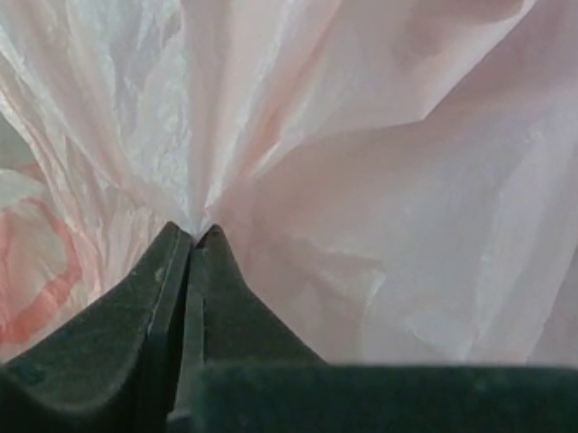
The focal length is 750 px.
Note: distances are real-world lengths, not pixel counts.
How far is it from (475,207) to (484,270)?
0.049 feet

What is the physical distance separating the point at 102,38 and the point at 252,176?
4.1 cm

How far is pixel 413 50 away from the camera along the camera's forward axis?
0.162 m

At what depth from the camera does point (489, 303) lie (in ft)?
0.594

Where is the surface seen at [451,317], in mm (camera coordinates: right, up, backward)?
(37, -23, -180)

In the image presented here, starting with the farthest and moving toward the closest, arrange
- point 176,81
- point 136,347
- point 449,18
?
1. point 449,18
2. point 176,81
3. point 136,347

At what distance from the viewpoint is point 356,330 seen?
0.173 meters

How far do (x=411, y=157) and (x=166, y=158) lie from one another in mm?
60

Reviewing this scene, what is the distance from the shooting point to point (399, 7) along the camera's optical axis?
160mm

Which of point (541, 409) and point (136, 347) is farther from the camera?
point (136, 347)

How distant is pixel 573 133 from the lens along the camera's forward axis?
0.590 ft

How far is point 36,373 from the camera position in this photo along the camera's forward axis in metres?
0.075

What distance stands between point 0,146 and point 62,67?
0.137m

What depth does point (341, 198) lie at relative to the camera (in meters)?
0.164

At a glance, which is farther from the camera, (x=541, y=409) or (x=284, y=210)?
(x=284, y=210)

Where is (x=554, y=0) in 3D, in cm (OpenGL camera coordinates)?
(6.3, 5.2, -18.0)

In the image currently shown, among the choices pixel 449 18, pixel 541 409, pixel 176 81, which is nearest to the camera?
pixel 541 409

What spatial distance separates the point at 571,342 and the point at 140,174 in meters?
0.143

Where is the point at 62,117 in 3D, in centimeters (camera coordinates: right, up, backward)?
(-4.6, 2.0, -14.8)

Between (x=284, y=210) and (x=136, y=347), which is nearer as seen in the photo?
(x=136, y=347)

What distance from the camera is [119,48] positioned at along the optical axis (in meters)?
0.143

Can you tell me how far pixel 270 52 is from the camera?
140 mm
